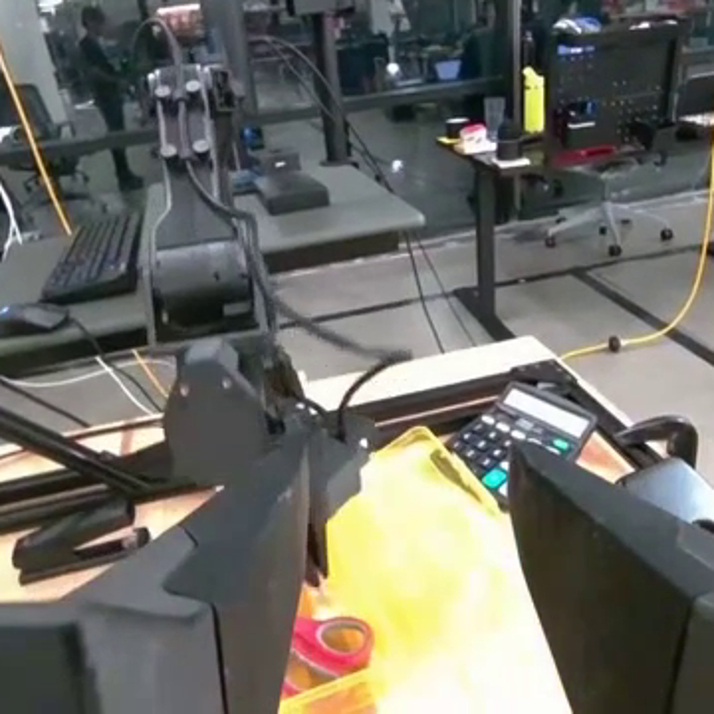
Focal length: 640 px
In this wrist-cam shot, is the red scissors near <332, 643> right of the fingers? no
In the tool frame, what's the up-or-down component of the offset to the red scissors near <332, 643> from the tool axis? 32.6 cm down
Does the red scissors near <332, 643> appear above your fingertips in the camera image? no
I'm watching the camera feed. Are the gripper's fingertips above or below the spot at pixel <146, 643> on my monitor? above
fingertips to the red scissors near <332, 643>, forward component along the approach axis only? 28.9 cm
